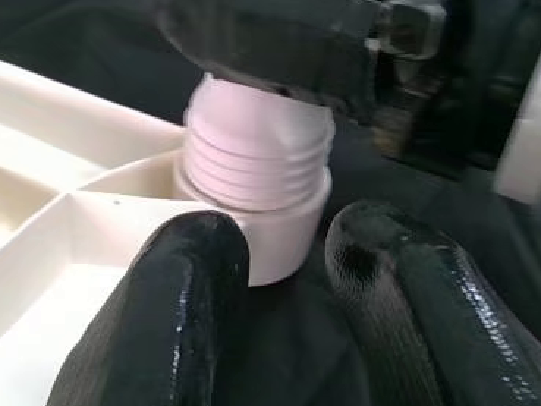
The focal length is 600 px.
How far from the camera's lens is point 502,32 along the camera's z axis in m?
0.12

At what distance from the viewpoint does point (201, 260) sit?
0.246 feet

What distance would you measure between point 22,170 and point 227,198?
0.07 metres

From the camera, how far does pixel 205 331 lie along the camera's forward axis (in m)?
0.07

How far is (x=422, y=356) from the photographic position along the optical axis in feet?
0.21

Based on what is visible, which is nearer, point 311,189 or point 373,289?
point 373,289

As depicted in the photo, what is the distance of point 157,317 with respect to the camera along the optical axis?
64 millimetres

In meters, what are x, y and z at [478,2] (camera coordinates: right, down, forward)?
(0.042, -0.041, 0.121)

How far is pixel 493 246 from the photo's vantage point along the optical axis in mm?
253

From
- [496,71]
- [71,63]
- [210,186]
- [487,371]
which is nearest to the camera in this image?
[487,371]

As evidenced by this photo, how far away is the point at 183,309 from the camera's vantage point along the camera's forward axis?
6.6 centimetres

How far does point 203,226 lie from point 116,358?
28 mm

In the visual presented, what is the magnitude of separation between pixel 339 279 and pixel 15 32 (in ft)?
0.92

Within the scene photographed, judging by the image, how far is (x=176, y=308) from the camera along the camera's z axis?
2.57 inches

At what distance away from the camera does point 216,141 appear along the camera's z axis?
16.2 cm

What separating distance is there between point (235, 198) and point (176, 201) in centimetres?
1.8

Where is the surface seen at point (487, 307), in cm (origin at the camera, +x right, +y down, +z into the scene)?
(2.4, 1.2, 6.7)

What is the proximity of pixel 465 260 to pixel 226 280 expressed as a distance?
0.100 feet

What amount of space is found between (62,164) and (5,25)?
156mm

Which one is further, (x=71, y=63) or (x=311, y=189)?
(x=71, y=63)

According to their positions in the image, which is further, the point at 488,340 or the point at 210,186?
the point at 210,186

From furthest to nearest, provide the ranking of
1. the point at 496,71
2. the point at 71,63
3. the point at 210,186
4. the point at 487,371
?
the point at 71,63
the point at 210,186
the point at 496,71
the point at 487,371

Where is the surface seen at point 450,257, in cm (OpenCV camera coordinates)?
(2.2, 0.7, 7.4)
